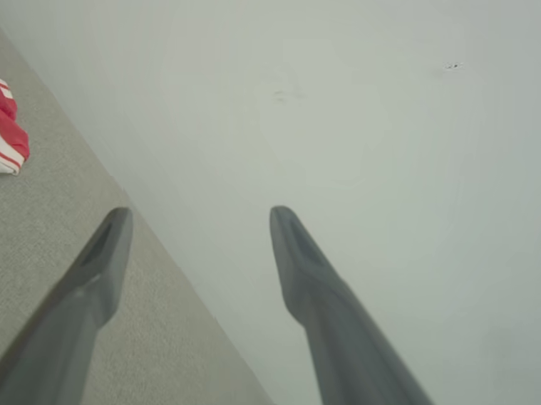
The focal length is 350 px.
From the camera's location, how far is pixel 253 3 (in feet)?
1.716

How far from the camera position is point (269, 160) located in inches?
24.75

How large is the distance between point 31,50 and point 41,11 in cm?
6.5

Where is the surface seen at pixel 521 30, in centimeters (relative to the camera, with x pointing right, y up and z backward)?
(39.4, 27.2, -59.3)

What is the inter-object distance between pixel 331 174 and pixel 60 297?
0.611 metres

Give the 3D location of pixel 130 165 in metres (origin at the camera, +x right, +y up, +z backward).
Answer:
(-0.250, 0.067, -0.596)

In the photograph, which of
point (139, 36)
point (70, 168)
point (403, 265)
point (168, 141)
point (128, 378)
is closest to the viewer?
point (128, 378)

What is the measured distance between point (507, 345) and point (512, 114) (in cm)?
55.3

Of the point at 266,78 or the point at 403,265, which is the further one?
the point at 403,265

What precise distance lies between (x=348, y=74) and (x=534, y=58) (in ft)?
0.999

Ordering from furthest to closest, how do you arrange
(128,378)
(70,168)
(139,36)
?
1. (139,36)
2. (70,168)
3. (128,378)

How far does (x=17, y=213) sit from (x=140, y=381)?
17.3 centimetres

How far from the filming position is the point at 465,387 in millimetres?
934

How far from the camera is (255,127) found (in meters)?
0.601

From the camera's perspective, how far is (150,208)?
633 mm

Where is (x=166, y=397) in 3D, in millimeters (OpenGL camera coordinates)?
(-95, -179, -309)

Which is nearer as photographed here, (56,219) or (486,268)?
(56,219)

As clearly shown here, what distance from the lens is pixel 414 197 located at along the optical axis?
27.44 inches

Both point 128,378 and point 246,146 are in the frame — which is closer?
point 128,378

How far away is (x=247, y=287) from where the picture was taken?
0.737m

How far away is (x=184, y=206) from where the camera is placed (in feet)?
2.107

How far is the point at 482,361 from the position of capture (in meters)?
0.899

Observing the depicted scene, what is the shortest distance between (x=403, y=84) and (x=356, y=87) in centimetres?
7.6
